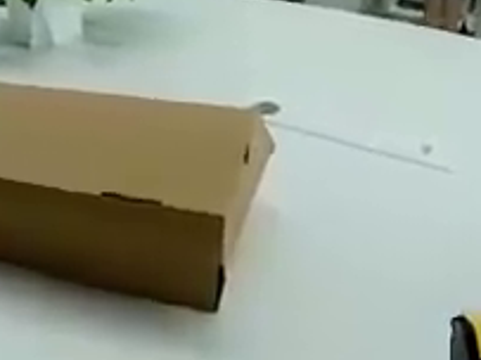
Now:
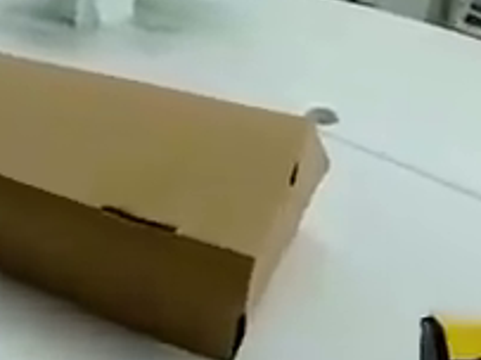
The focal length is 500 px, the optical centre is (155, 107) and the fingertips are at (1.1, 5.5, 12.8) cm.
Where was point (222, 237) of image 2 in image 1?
[196, 205]
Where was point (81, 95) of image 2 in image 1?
[56, 110]
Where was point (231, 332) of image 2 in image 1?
[213, 284]
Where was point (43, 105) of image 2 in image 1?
[31, 122]
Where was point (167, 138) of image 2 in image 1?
[140, 137]
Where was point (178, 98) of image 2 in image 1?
[140, 103]
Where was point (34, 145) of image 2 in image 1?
[32, 155]
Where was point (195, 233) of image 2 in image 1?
[175, 204]
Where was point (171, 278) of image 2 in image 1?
[159, 246]
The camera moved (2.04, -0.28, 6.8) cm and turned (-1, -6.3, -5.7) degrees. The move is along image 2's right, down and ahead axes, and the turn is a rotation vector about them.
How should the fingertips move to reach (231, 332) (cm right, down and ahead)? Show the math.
Same point in image 1: (213, 284)
Lens distortion: too large to triangulate
Depth by eye ≈ 24.6 cm
Right of the camera ≈ 4.0 cm
Down from the camera ≈ 12.1 cm
From the fingertips = (right, down, depth) - fingertips = (4.0, 12.1, 24.6) - (1.1, 5.5, 12.8) = (2.9, 6.6, 11.8) cm
Between the fingers? no
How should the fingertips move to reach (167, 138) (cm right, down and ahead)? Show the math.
Same point in image 1: (140, 137)
Lens distortion: too large to triangulate
Depth by eye ≈ 31.3 cm
Right of the camera = (x - centre x) × depth / focal length = (167 - 155) × 31.3 / 500 = 0.8 cm
Down from the camera = (y - centre y) × depth / focal length = (138 - 107) × 31.3 / 500 = 1.9 cm
From the fingertips = (right, down, depth) - fingertips = (0.8, 1.9, 31.3) - (1.1, 5.5, 12.8) = (-0.3, -3.6, 18.5) cm
Between the fingers? no
